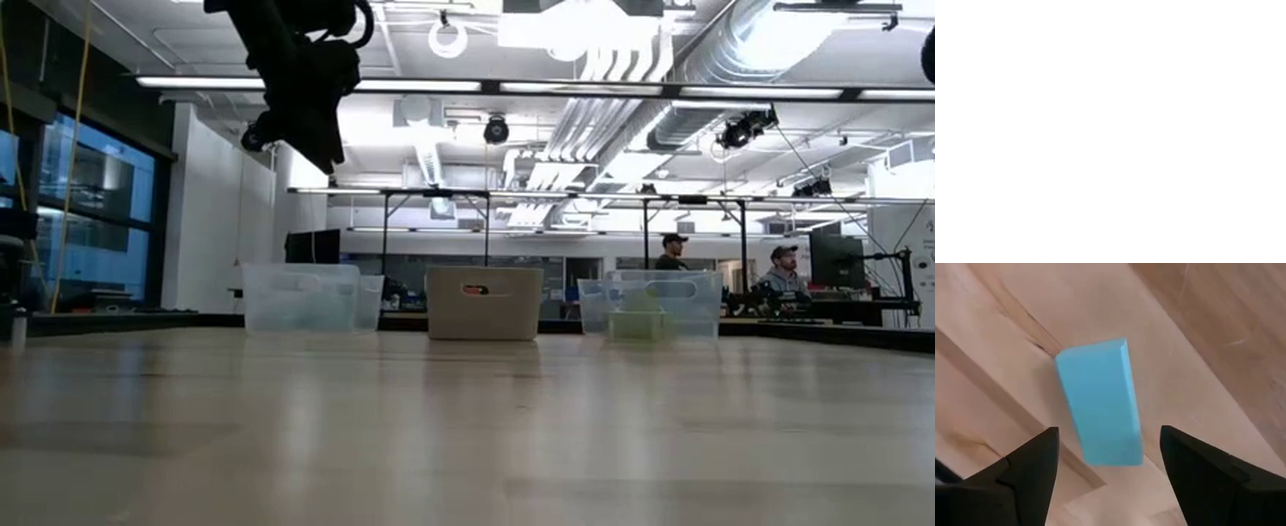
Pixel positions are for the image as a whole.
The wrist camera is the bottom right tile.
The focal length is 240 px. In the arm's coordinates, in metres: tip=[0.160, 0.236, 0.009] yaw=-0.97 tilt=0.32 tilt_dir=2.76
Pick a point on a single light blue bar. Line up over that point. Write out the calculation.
Single light blue bar: at (1100, 402)
Spot straight below the gripper: (1114, 429)
Offset right in the picture: about -0.007 m
Offset up in the picture: about 0.015 m
Picture right, in the arm's axes = (cos(yaw), sin(yaw)) = (cos(-0.97), sin(-0.97)) = (0.565, -0.825)
Picture up, in the arm's axes = (-sin(yaw), cos(yaw)) = (0.825, 0.565)
Move = offset right * picture right + offset up * picture up = -0.007 * (0.565, -0.825) + 0.015 * (0.825, 0.565) = (0.008, 0.014) m
Goal = tip + move = (0.160, 0.236) + (0.008, 0.014) = (0.168, 0.250) m
Distance to move = sqrt(0.008^2 + 0.014^2) = 0.016 m
Lined up before the move (within 0.02 m)? 0.016 < 0.02, so yes
